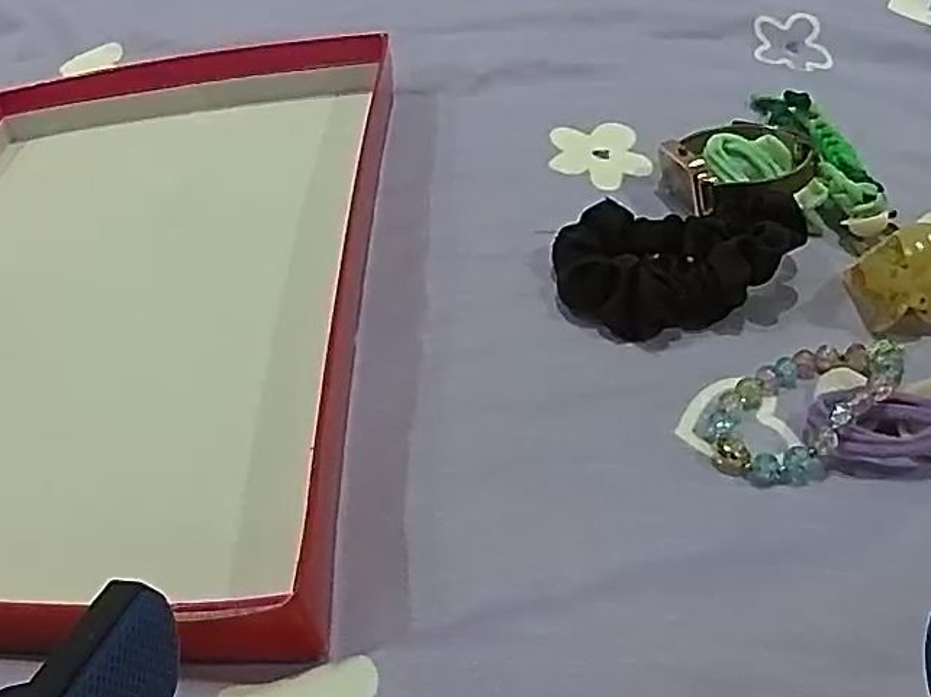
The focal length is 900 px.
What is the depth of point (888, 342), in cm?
28.9
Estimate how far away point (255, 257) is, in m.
0.313
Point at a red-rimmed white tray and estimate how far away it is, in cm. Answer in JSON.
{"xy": [83, 367], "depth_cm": 27.3}
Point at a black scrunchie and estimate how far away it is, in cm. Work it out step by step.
Location: (631, 276)
Edges: (556, 275), (785, 257)
Span in the image = √((785 - 556)² + (275 - 257)²) = 230 px
Actual span ≈ 7.6 cm
Distance = focal length × actual span / span in the image = 900 × 7.6 / 230 = 29.7 cm
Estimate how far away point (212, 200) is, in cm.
34.0
